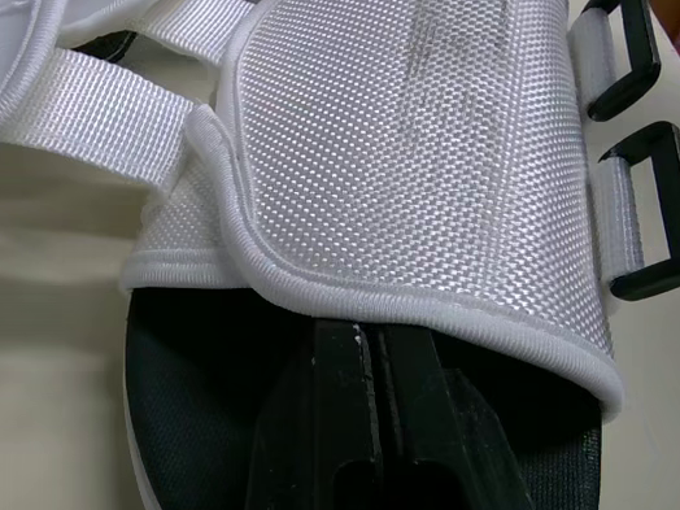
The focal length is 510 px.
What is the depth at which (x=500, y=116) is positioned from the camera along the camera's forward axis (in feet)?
0.35

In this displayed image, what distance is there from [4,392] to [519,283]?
123 mm

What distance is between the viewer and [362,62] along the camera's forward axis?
0.12 meters

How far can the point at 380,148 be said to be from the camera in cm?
10.1

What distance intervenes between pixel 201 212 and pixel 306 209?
0.088 feet

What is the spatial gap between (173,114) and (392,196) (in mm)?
69

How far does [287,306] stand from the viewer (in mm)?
86

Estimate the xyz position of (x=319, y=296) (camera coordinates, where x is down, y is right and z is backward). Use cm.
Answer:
(0.7, -0.3, -8.3)

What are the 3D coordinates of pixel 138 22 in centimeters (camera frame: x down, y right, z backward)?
(-6.8, -5.9, -14.6)

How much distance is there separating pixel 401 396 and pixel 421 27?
8.8 cm

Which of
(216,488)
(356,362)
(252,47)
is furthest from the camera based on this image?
(252,47)

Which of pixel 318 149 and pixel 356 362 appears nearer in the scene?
pixel 356 362

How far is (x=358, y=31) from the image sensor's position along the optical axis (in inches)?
4.74

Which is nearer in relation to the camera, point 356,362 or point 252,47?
point 356,362

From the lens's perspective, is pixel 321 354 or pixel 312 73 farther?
pixel 312 73

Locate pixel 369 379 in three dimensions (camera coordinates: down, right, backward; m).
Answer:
(0.016, 0.004, -0.067)

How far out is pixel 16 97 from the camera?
106mm

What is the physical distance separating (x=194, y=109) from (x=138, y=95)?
0.059ft

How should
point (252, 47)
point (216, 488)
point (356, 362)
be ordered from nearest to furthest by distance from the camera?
point (356, 362) → point (216, 488) → point (252, 47)

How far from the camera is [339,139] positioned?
0.343 ft

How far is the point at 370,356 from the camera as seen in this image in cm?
7.3

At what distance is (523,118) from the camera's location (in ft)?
0.35
